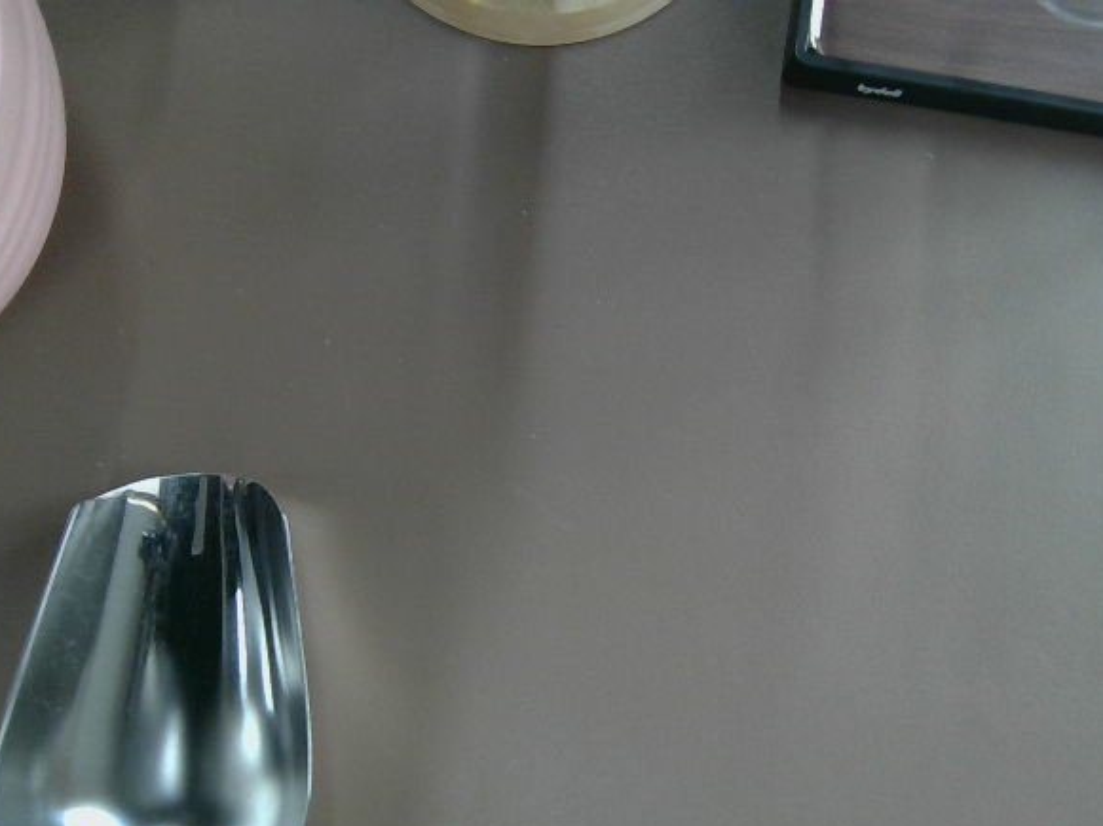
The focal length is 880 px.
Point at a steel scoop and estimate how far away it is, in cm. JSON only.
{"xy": [149, 783], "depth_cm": 26.9}
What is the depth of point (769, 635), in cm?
30.4
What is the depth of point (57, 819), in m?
0.26
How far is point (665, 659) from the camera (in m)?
0.30
